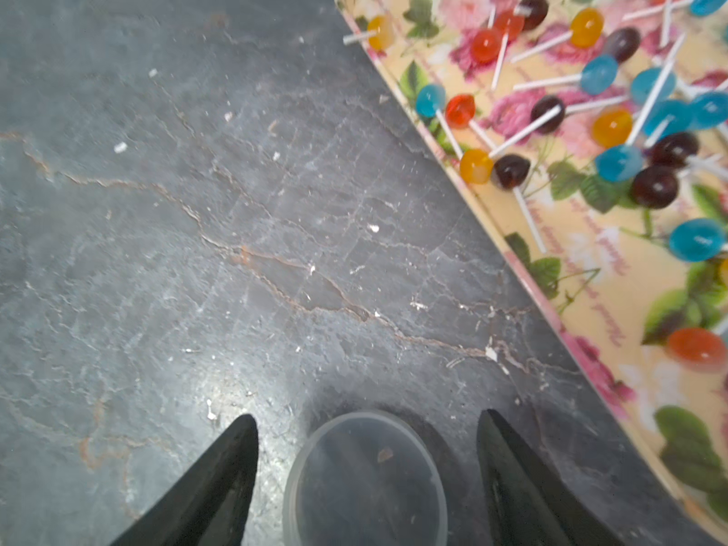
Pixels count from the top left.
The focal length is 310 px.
(1) Gripper-to-flowered tray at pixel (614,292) alignment offset, please. A rough figure will do.
Solution: I'd say 4 in right and 1 in up.
